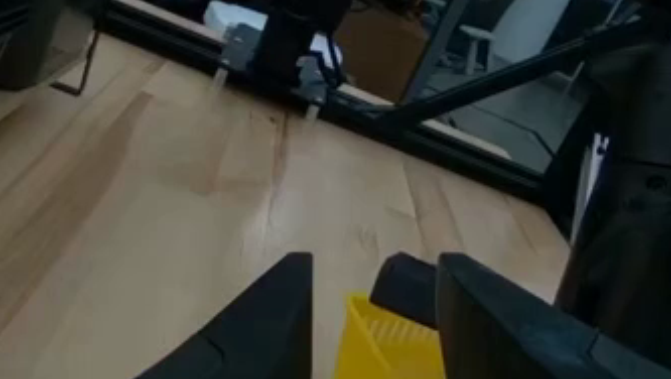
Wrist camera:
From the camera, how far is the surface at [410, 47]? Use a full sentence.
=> The photo places the surface at [410, 47] at a depth of 236.6 cm.
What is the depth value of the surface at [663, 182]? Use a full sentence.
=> Measured from the camera, the surface at [663, 182] is 21.5 cm away.
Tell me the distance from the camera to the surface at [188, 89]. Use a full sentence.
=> The surface at [188, 89] has a depth from the camera of 64.2 cm.
